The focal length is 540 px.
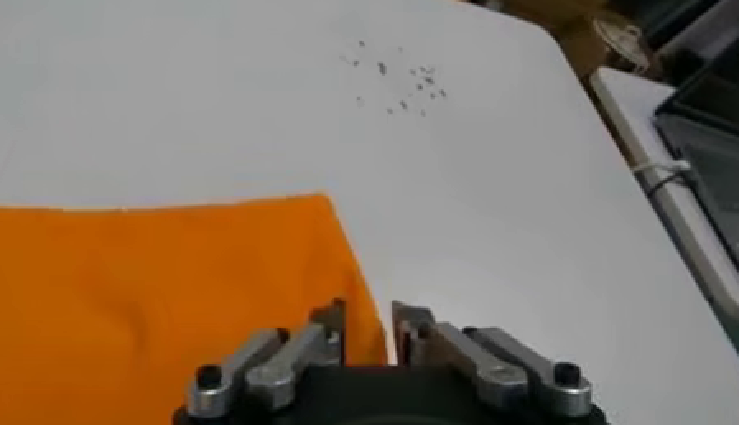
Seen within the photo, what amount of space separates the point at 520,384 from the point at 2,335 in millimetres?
215

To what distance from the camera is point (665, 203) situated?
655 mm

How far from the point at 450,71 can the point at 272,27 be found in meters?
0.20

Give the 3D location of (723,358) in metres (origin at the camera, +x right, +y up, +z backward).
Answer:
(0.345, -0.142, -0.548)

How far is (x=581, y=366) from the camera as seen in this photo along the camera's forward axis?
0.43 meters

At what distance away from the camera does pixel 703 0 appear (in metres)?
2.42

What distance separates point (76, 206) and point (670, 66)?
268.1cm

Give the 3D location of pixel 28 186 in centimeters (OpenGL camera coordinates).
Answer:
(-18.1, 1.3, -27.6)

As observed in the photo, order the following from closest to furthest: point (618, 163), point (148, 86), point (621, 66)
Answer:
point (148, 86) < point (618, 163) < point (621, 66)

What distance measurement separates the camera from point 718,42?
237.6cm

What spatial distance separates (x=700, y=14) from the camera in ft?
7.91

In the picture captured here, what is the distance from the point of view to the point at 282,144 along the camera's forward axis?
1.261 ft

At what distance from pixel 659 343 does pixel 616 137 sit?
1.077 feet

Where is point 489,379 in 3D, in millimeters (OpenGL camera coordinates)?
(36, -50, -165)

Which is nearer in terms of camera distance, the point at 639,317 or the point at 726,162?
the point at 639,317

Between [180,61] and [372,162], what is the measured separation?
0.16 m

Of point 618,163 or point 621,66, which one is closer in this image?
point 618,163

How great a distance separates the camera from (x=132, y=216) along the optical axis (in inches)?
11.30

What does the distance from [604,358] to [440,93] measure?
0.899 ft

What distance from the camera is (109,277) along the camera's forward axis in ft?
0.89

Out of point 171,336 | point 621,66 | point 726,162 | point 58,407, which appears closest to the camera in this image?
point 58,407

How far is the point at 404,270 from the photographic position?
386 millimetres

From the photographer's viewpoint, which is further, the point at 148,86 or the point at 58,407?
the point at 148,86
